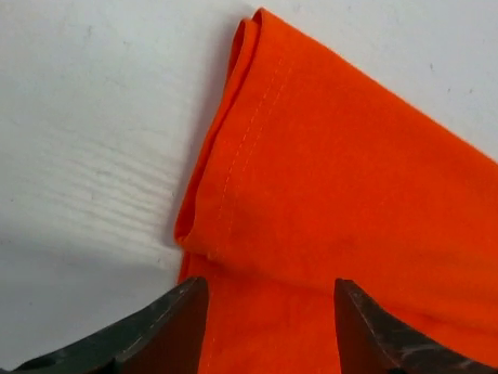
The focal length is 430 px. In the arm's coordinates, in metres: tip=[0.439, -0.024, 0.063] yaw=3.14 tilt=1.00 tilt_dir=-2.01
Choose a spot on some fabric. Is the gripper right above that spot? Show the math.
Fabric: pixel (379, 193)
Where the gripper would land: (224, 278)
Offset right in the picture ≈ 0.086 m
Offset up in the picture ≈ 0.040 m
Picture right, in the arm's axes = (cos(yaw), sin(yaw)) = (cos(3.14), sin(3.14)) = (-1.000, 0.002)
Picture up, in the arm's axes = (-sin(yaw), cos(yaw)) = (-0.002, -1.000)
Move = offset right × picture right + offset up × picture up = 0.086 × (-1.000, 0.002) + 0.040 × (-0.002, -1.000) = (-0.086, -0.040) m
New position = tip + move = (0.439, -0.024) + (-0.086, -0.040) = (0.353, -0.064) m
Distance to move = √((-0.086)² + (-0.040)²) = 0.095 m
Lined up (within 0.02 m)? 0.095 ≥ 0.02, so no
